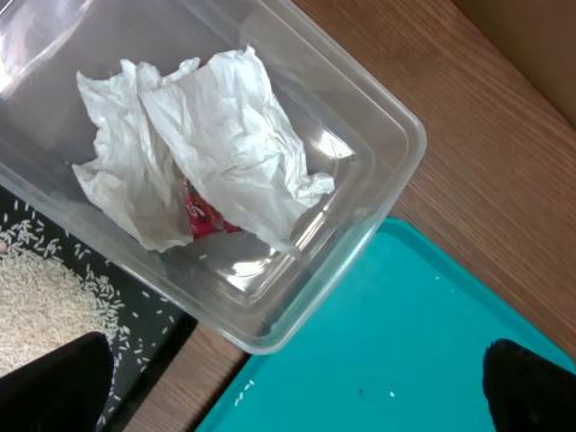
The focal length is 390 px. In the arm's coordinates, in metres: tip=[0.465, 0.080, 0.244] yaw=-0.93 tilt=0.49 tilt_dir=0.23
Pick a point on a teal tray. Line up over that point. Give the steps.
Teal tray: at (377, 367)
Going straight down, the gripper lands at: (240, 252)
Offset right in the image ≈ 0.127 m
Offset up in the image ≈ -0.109 m
Image right, in the arm's axes = (cos(yaw), sin(yaw)) = (cos(-0.93), sin(-0.93)) = (0.598, -0.802)
Image up, in the arm's axes = (-sin(yaw), cos(yaw)) = (0.802, 0.598)
Move = offset right × image right + offset up × image up = 0.127 × (0.598, -0.802) + (-0.109) × (0.802, 0.598) = (-0.011, -0.167) m
Target = tip + move = (0.465, 0.080) + (-0.011, -0.167) = (0.454, -0.087) m
Distance to move = √((-0.011)² + (-0.167)²) = 0.167 m
Lined up already (within 0.02 m)? 0.167 ≥ 0.02, so no
